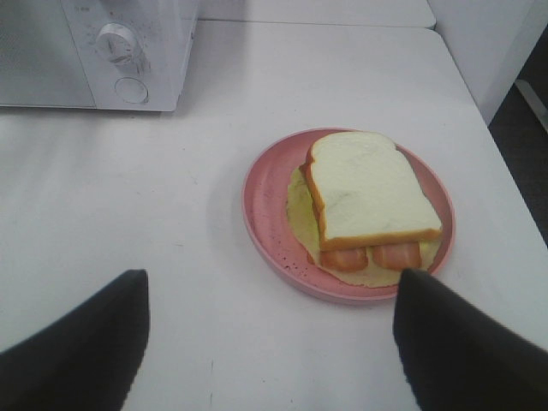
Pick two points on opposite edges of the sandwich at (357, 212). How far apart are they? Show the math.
Actual size ≈ 12.7 cm
Edges: (300, 243), (417, 180)
Apparent size = √((417 - 300)² + (243 - 180)²) = 133 px
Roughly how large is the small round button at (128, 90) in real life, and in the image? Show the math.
Actual size ≈ 3.6 cm
Edges: (115, 90), (147, 90)
Apparent size = 147 - 115 = 32 px
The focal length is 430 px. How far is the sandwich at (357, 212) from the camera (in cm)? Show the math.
Depth = focal length × actual size / apparent size = 430 × 12.7 / 133 = 41.1 cm
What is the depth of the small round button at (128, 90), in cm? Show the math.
Depth = focal length × actual size / apparent size = 430 × 3.6 / 32 = 48.4 cm
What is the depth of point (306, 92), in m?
0.577
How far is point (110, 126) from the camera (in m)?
0.517
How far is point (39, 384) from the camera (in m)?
0.065
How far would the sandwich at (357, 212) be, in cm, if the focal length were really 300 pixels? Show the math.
Depth = focal length × actual size / apparent size = 300 × 12.7 / 133 = 28.6 cm
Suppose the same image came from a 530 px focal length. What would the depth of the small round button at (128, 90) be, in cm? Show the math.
Depth = focal length × actual size / apparent size = 530 × 3.6 / 32 = 59.6 cm
